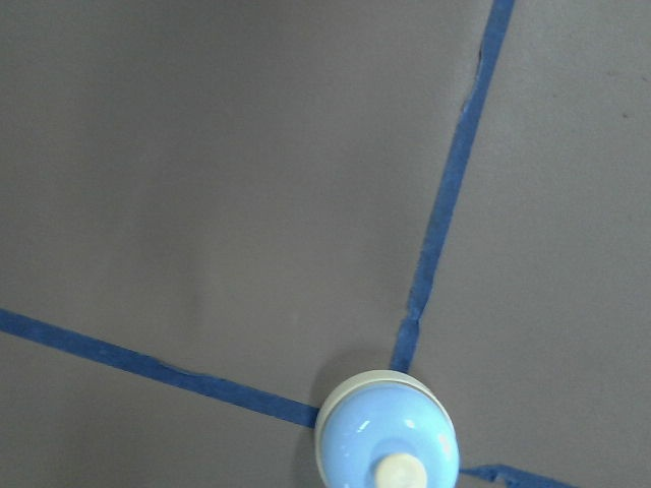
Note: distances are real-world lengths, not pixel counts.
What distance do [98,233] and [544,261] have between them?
214 millimetres

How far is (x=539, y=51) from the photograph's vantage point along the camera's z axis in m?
0.23

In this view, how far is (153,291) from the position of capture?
0.730 ft

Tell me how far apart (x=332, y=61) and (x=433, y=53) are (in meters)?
0.05

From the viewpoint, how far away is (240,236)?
225 millimetres

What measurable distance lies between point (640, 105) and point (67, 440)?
1.054 feet

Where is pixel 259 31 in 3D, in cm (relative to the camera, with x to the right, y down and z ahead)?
(-3.2, -10.4, 22.7)

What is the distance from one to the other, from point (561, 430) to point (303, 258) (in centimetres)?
15.1

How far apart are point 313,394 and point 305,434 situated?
0.062 ft

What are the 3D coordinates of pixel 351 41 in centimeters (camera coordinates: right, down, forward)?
(1.2, -10.0, 22.9)

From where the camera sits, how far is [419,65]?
23.0 cm

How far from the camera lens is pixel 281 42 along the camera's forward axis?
0.23 m

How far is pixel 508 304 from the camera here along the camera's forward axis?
0.23m

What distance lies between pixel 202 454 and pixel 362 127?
17.3 cm

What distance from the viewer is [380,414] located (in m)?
0.20

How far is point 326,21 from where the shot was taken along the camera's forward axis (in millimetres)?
228

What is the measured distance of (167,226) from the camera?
8.80 inches

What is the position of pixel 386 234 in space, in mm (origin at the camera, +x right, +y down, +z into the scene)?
(29, -6, 228)
